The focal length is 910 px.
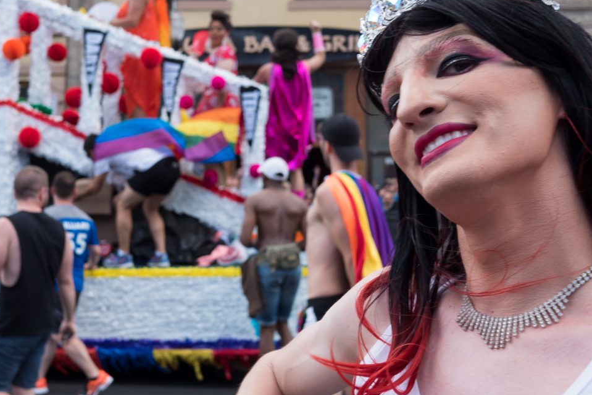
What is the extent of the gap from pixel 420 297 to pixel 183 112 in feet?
28.4

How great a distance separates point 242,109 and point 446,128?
777 centimetres

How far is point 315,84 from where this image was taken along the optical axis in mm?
17430

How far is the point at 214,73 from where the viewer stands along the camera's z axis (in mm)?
8951

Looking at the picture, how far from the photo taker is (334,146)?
16.3 feet

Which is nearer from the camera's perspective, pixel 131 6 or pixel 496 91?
pixel 496 91

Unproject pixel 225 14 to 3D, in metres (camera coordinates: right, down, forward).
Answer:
(-0.78, -2.01, 9.93)

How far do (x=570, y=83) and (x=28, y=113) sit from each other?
768 cm

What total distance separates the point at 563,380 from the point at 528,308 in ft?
0.44

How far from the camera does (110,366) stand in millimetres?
7971

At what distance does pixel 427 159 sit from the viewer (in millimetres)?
1288

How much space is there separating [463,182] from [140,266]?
720 cm

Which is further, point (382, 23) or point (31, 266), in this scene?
point (31, 266)

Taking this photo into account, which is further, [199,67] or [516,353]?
[199,67]

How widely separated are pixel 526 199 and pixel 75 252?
6.36 m

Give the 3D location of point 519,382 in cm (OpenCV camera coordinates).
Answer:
(30, 24, 121)

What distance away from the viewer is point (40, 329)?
524cm

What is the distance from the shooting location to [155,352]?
771 centimetres

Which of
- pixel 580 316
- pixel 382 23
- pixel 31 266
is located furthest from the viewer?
pixel 31 266

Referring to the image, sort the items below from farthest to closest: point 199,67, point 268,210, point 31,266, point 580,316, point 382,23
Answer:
1. point 199,67
2. point 268,210
3. point 31,266
4. point 382,23
5. point 580,316

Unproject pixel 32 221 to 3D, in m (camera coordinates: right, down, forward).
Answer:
(-1.58, 0.14, 5.38)

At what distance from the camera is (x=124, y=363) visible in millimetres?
7784

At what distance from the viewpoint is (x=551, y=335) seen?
1225 millimetres
